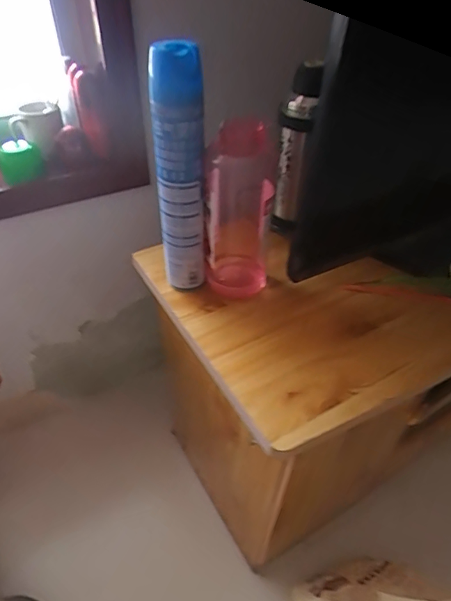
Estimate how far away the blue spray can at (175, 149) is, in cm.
57.1
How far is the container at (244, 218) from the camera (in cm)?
62.2
